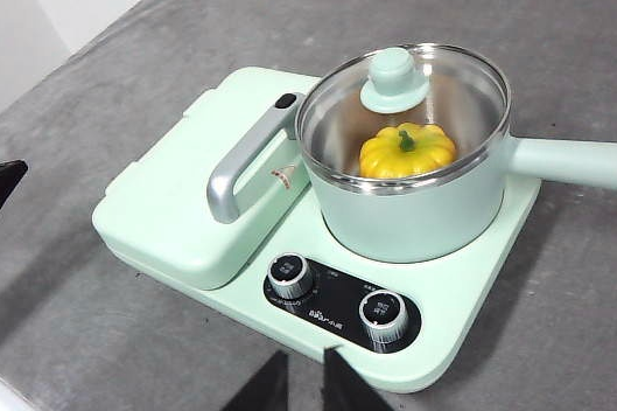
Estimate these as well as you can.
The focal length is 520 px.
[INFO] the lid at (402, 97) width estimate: 10.1 cm
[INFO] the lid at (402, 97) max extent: 15.2 cm
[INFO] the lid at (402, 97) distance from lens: 36.8 cm
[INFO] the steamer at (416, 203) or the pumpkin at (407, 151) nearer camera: The steamer
